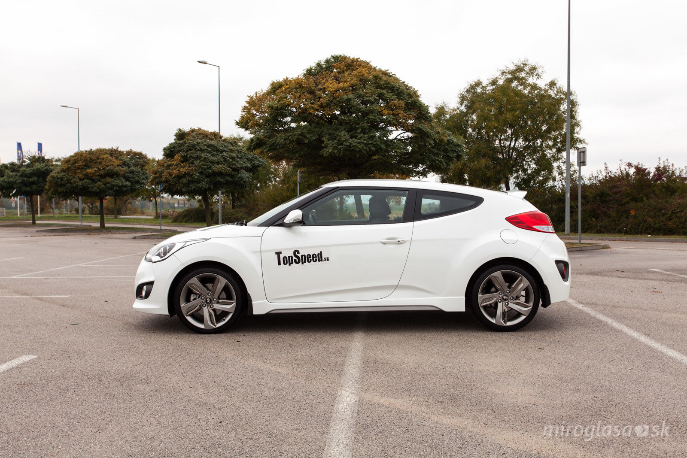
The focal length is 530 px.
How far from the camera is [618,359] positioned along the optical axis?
4.50 metres

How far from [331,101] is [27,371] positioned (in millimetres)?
17048

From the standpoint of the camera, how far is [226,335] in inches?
214

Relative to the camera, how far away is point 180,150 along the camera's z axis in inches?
1086

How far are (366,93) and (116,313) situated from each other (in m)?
15.3

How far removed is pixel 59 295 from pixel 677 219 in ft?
88.0

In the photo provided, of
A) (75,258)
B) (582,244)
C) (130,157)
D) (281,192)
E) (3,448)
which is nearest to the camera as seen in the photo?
(3,448)

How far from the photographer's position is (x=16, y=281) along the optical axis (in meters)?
9.66

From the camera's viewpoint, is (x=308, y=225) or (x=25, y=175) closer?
(x=308, y=225)

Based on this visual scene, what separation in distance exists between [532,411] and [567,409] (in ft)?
0.79

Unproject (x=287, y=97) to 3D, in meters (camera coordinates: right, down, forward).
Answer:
(-2.17, -5.13, 20.58)

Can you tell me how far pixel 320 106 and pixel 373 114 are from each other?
2.13 meters

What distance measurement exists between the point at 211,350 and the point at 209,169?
22.7m

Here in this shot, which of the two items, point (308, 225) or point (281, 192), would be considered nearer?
point (308, 225)

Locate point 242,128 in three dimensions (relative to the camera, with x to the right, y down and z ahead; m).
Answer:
(-4.77, -4.73, 24.83)

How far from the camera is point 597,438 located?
9.80ft

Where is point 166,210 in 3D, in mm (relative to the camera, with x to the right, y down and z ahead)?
(-25108, -2556, 74688)

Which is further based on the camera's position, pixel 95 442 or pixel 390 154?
pixel 390 154

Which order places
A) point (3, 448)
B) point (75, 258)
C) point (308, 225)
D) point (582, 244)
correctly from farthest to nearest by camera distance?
point (582, 244), point (75, 258), point (308, 225), point (3, 448)

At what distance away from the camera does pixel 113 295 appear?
26.4ft

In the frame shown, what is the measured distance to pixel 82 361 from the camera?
14.9 ft

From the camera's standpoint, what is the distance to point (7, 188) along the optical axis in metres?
39.0

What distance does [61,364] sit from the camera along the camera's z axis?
14.6ft
